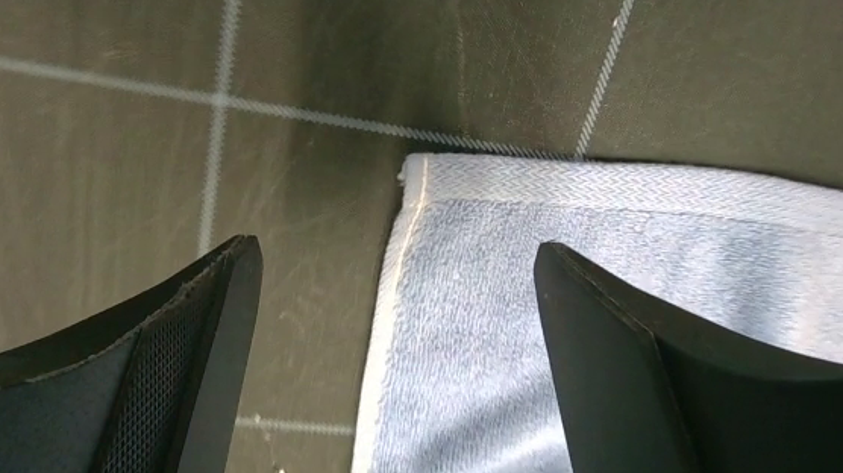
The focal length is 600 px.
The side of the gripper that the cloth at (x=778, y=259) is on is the right.
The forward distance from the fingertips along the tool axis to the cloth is 23 mm.
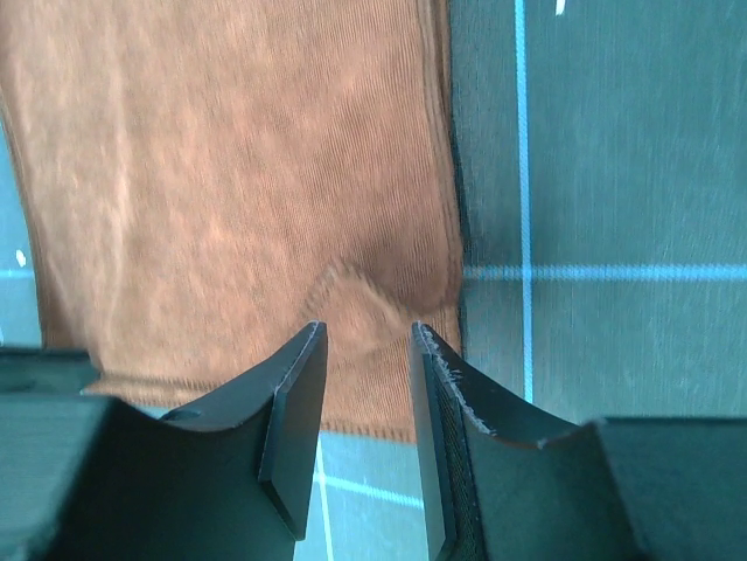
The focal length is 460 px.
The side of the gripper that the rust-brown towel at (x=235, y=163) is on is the left.
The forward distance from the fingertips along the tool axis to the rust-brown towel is 106 mm.
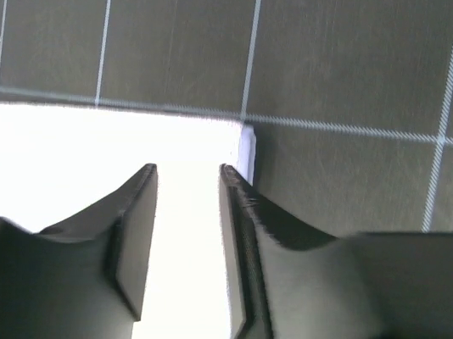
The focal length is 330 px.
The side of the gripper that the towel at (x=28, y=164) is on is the left.
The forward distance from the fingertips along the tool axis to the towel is 71 mm.
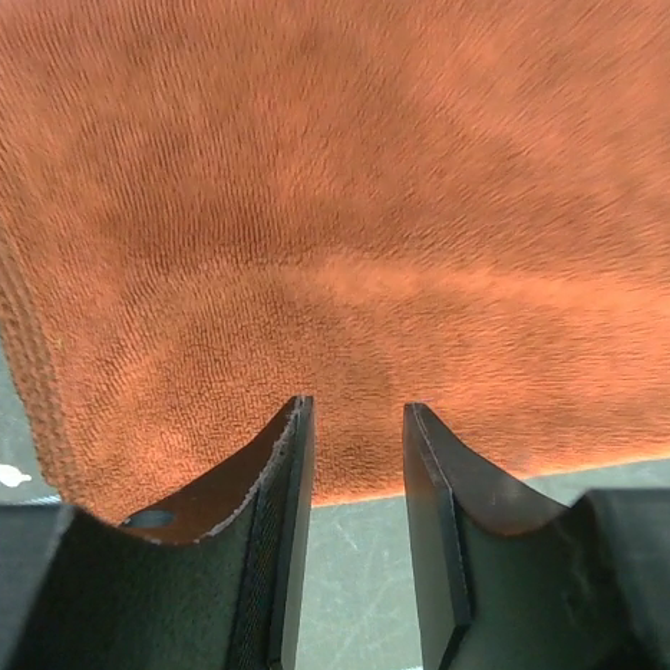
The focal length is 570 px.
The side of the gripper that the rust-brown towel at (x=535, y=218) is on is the right.
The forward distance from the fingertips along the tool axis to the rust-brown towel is 42 mm.
